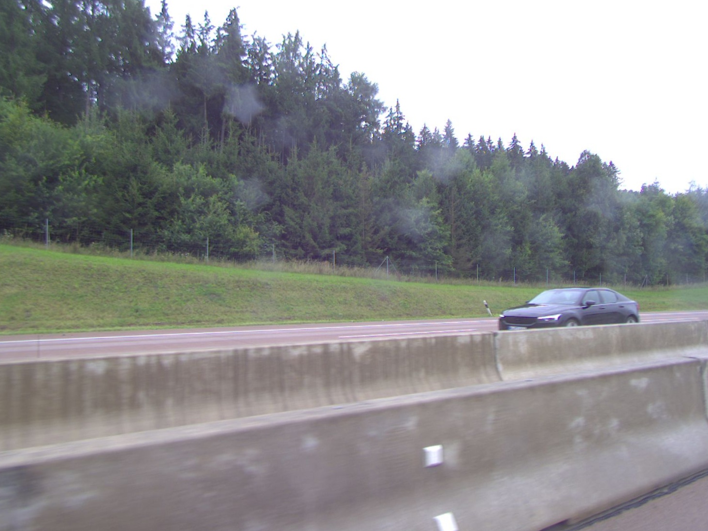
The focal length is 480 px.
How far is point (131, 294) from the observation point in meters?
23.5

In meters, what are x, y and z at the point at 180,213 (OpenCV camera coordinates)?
(-12.70, -3.67, 33.85)

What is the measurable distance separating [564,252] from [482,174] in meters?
15.3

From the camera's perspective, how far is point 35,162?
31050 millimetres

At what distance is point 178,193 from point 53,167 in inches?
327

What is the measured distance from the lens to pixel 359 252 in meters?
43.0

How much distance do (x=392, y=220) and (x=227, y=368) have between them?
41.5 m

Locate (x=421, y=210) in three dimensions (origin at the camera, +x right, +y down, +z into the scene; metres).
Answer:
(6.36, -5.07, 46.32)

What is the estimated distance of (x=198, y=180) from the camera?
119ft

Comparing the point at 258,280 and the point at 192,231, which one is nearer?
the point at 258,280

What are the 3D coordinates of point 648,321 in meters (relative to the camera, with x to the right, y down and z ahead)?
(5.08, 0.94, 8.66)

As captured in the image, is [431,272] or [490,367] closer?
[490,367]

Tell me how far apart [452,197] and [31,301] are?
41607 mm

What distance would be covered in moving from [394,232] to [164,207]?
21275mm

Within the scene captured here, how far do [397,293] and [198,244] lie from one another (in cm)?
1504

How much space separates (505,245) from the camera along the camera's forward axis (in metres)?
52.2

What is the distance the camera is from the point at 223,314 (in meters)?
24.1

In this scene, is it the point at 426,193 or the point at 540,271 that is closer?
the point at 426,193

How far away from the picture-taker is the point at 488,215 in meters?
52.3

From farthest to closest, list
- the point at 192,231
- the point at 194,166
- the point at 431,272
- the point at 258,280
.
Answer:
the point at 431,272 > the point at 194,166 > the point at 192,231 > the point at 258,280

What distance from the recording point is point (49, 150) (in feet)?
101

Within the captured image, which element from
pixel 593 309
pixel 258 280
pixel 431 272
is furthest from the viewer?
pixel 431 272

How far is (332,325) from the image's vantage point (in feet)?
60.3
